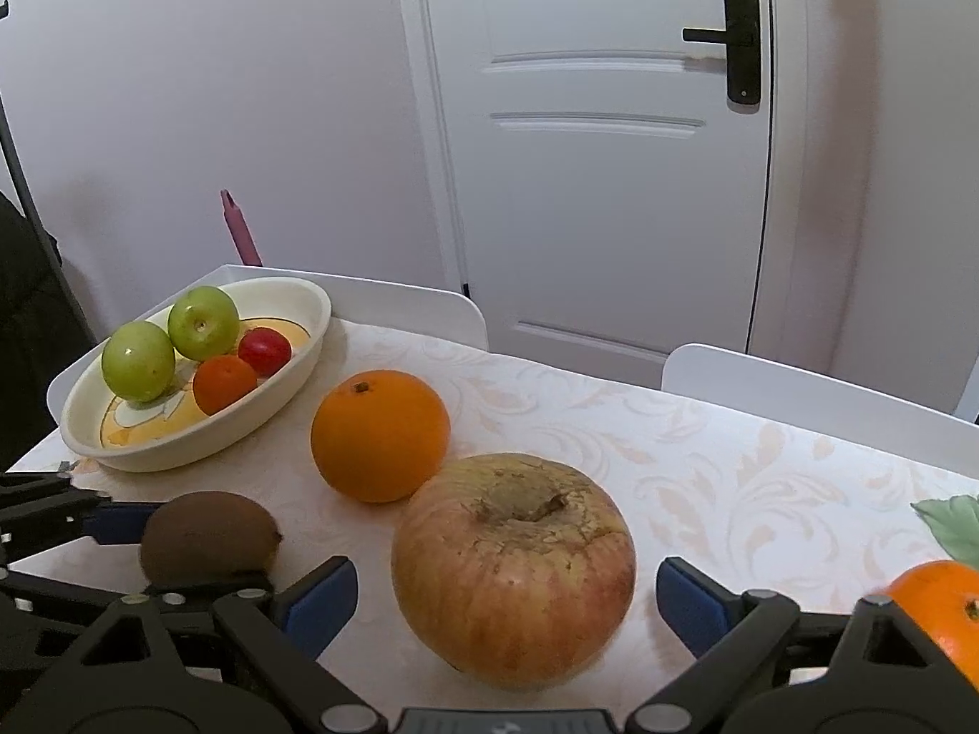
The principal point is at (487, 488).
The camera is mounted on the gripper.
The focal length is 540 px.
Query: Determine the vector, in cm, from the camera's origin to the large yellow-red apple, with components along x right, y down, z forward.
Result: (0.2, 2.8, 11.2)
